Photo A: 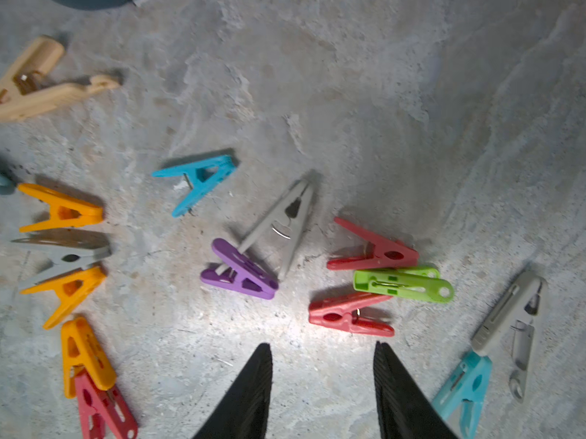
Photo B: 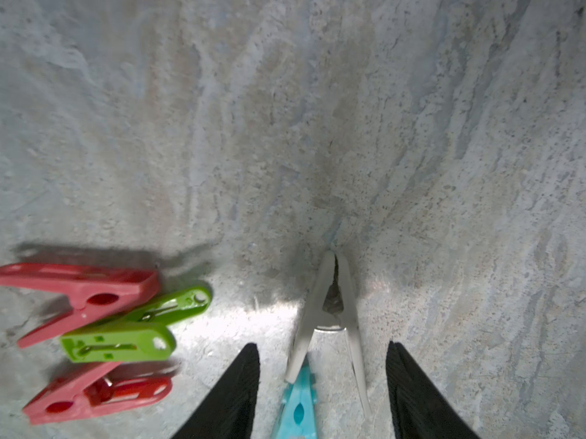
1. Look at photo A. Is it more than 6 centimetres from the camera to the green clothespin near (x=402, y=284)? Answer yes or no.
yes
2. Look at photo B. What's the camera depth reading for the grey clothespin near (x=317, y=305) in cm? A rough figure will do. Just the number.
11
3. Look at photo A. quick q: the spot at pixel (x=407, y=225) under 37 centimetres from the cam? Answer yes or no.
yes
